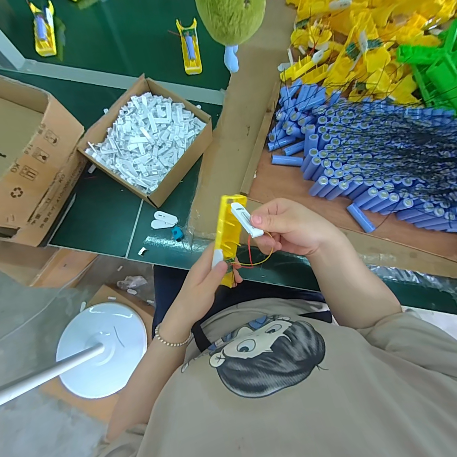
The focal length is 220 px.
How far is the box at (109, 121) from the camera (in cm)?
45.3
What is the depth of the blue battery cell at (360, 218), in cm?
44.0
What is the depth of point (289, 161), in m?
0.466
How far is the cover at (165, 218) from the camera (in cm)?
45.0
